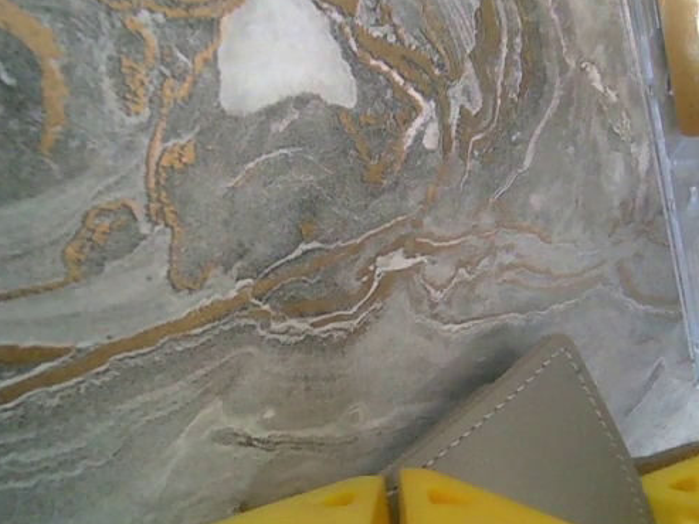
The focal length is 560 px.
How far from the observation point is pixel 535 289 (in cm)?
12.0

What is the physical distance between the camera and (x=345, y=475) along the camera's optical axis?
9.5 centimetres

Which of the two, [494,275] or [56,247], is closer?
[56,247]

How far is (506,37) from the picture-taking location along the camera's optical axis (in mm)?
101

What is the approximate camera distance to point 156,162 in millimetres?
68

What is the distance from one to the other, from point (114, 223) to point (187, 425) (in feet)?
0.095

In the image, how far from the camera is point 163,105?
0.068 metres

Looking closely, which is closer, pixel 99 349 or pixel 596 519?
pixel 99 349

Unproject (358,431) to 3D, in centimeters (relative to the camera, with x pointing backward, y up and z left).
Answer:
(-9.5, -2.9, -0.2)

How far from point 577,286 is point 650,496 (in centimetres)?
5.1

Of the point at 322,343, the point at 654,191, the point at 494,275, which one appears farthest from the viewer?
the point at 654,191

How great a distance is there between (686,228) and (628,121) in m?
0.046

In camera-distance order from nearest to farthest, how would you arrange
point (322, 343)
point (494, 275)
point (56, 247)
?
point (56, 247) < point (322, 343) < point (494, 275)

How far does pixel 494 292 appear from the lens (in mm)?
112

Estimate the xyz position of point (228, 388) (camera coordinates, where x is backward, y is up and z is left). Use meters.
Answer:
(-0.079, -0.018, 0.017)

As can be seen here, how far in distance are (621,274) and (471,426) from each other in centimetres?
7.0

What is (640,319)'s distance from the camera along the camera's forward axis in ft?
0.504

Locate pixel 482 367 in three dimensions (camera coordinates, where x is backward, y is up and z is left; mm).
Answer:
(-113, -22, -28)

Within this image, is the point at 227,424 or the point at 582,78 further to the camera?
the point at 582,78

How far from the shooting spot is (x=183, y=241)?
2.83 inches

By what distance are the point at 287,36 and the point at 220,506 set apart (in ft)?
0.221

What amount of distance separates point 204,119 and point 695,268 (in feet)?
0.518

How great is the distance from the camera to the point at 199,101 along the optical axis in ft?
0.231
